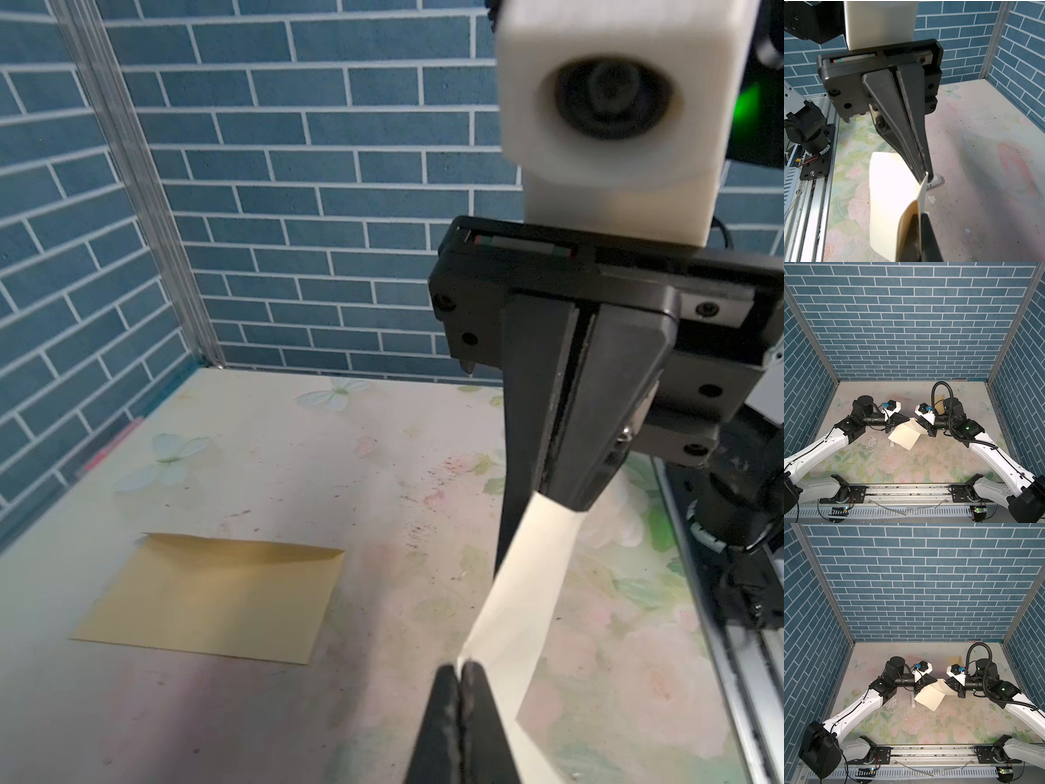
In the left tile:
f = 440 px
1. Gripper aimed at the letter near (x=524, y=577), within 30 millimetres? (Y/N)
Y
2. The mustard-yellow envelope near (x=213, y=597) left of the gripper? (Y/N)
Y
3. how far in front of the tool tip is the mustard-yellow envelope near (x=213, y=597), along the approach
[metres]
around 0.26 metres
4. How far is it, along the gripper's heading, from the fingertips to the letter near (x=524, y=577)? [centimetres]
around 2 centimetres
